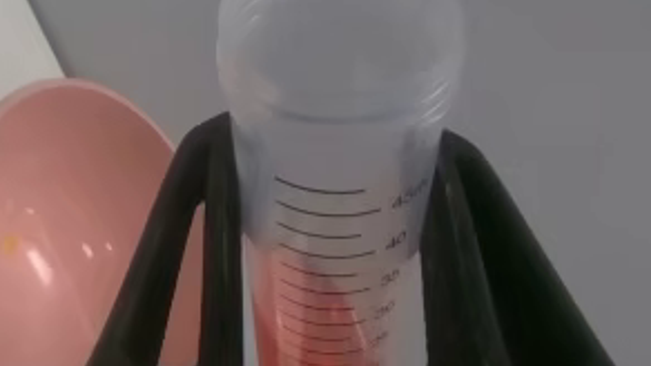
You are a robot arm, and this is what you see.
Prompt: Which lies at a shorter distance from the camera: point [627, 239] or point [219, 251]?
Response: point [219, 251]

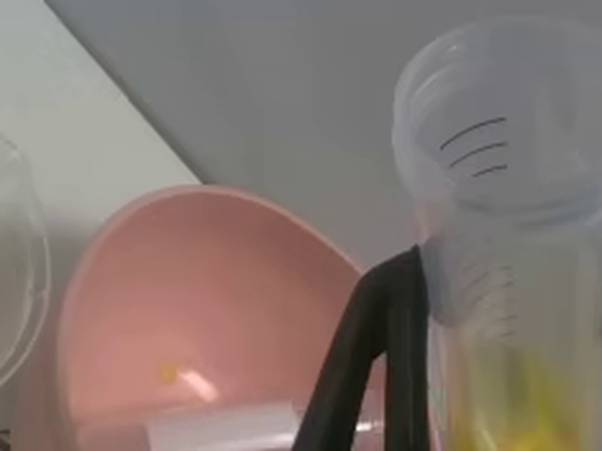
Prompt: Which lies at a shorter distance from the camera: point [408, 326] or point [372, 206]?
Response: point [408, 326]

